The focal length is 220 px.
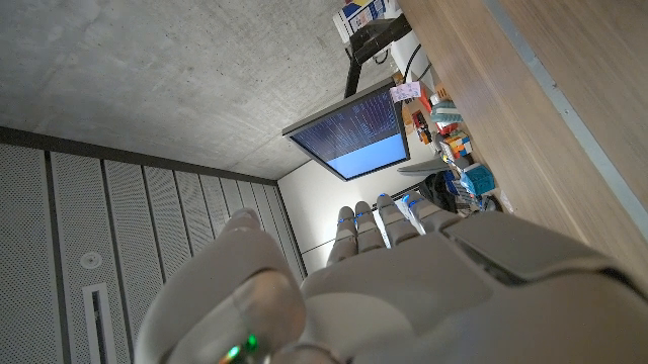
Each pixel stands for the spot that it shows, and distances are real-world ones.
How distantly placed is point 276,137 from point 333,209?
979 millimetres

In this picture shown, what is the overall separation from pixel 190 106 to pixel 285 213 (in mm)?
1525

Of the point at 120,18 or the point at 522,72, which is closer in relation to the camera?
the point at 522,72

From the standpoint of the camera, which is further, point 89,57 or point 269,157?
point 269,157

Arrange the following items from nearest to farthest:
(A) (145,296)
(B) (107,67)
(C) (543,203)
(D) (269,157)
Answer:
(C) (543,203), (B) (107,67), (A) (145,296), (D) (269,157)

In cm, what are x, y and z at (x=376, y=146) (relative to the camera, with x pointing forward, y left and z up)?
(93.2, -21.2, 18.1)

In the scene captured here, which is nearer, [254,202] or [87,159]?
[87,159]

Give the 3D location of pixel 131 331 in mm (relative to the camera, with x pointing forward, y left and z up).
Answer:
(1081, 935, -612)

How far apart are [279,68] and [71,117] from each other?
103.5 centimetres

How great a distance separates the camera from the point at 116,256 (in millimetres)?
1148

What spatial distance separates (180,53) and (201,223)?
1.045 m

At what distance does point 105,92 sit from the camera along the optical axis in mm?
1036

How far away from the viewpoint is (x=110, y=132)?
48.78 inches

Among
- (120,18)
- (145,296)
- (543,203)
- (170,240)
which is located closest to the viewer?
(543,203)

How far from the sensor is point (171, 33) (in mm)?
928

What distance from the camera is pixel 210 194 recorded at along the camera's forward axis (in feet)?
5.931

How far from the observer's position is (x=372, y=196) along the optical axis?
233.4 centimetres

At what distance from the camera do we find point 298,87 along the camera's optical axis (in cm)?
145.9

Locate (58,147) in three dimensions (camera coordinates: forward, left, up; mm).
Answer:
(1122, 1335, 213)

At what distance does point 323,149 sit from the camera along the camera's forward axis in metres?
0.869

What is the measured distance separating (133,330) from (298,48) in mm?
1548

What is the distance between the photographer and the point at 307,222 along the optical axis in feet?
8.428

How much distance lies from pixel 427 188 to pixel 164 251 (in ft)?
5.699
